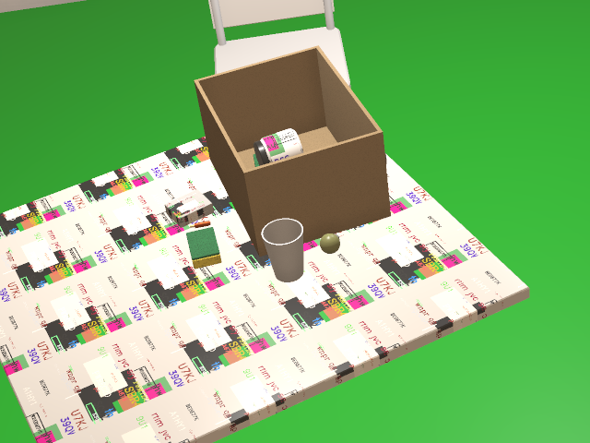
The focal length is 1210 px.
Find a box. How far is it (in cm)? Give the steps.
Location: (189, 208)
Edges: (170, 217), (207, 199)
Span in pixels = sqrt((207 - 170)^2 + (217 - 199)^2) = 41 px
True span: about 9.1 cm
Distance from the camera = focal length * true span / span in pixels = 1210 * 9.1 / 41 = 268.6 cm
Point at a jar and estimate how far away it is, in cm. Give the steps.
Location: (277, 147)
Edges: (255, 152), (299, 139)
Span in pixels = sqrt((299 - 255)^2 + (152 - 139)^2) = 46 px
True span: about 10.0 cm
Distance from the camera = focal length * true span / span in pixels = 1210 * 10.0 / 46 = 263.0 cm
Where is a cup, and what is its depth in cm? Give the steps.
Location: (285, 248)
Edges: (282, 219), (282, 281)
Span in pixels = 281 - 219 = 62 px
True span: about 12.6 cm
Distance from the camera = focal length * true span / span in pixels = 1210 * 12.6 / 62 = 245.9 cm
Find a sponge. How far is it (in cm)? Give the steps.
Location: (204, 247)
Edges: (189, 251), (216, 244)
Span in pixels = sqrt((216 - 189)^2 + (251 - 244)^2) = 28 px
True span: about 5.8 cm
Distance from the camera = focal length * true span / span in pixels = 1210 * 5.8 / 28 = 250.6 cm
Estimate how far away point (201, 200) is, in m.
2.705
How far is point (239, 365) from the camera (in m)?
2.318
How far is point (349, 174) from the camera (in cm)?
252.1
